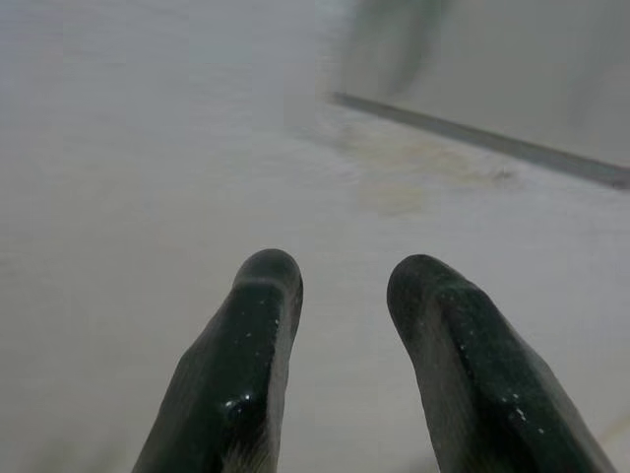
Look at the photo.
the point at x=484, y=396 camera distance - 58 millimetres
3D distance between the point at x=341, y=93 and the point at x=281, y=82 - 26 millimetres
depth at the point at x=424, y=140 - 182 millimetres
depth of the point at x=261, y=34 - 158 millimetres
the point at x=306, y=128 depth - 179 millimetres
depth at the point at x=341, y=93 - 170 millimetres
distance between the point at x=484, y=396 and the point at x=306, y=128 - 144 millimetres
